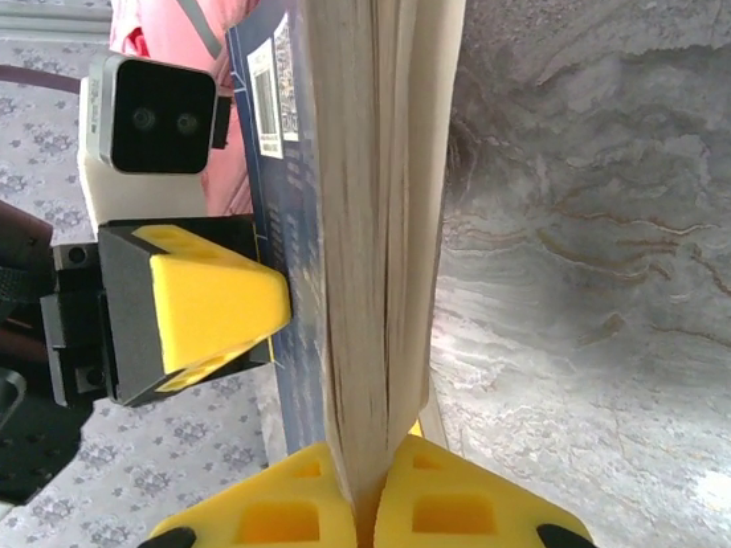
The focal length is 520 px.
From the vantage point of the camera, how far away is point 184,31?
23.3 centimetres

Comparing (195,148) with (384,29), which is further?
(195,148)

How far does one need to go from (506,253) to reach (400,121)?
0.186 metres

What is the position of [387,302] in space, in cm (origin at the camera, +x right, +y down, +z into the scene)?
(0.3, 0.4, 7.3)

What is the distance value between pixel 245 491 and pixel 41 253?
203 millimetres

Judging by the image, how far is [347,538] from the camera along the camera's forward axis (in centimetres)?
6.1

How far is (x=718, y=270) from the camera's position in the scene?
0.159 meters

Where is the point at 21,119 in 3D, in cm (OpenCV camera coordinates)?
(-50.3, -22.6, 74.1)

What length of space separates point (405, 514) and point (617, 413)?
163 mm

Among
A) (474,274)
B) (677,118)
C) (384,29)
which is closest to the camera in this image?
(384,29)

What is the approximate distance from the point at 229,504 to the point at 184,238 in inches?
4.49

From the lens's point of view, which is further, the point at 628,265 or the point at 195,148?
the point at 195,148

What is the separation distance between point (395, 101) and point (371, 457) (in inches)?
1.95

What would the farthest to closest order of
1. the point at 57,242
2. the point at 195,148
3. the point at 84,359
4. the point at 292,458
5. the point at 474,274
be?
the point at 57,242 → the point at 474,274 → the point at 195,148 → the point at 84,359 → the point at 292,458

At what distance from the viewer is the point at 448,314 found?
0.293 m

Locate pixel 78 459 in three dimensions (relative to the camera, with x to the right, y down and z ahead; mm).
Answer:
(-401, 261, 713)

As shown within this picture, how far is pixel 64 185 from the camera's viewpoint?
754 millimetres

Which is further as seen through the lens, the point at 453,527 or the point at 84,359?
the point at 84,359

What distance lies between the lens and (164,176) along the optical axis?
205 mm

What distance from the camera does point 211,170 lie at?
0.778 feet

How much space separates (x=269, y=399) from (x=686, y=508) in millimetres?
583

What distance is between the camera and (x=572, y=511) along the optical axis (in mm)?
228

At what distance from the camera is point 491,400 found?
0.268 meters
